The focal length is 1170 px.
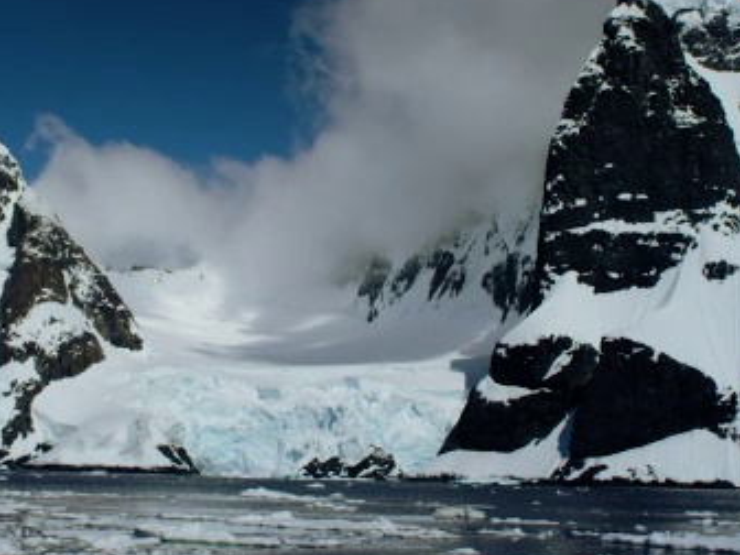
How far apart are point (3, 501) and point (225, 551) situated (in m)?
35.4

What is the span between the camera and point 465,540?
46.0 meters

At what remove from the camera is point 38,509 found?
193 feet

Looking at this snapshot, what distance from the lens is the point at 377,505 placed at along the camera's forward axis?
78187mm

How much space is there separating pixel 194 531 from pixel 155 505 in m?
27.5

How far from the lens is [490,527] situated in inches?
2177

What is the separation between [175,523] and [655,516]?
114 ft

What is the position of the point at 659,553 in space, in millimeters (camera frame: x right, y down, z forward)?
(10073, 9665, 41793)

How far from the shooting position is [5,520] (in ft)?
159

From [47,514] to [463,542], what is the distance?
839 inches

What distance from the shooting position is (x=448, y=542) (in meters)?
44.6

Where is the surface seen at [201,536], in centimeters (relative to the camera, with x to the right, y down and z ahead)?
(-603, 926, 4148)

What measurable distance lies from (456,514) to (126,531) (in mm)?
29490

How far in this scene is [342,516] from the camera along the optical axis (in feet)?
199

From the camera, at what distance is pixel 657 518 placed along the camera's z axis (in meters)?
69.9

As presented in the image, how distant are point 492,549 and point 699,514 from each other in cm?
3777

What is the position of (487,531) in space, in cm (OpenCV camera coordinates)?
(513, 1117, 5187)

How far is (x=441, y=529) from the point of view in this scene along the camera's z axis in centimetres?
5281
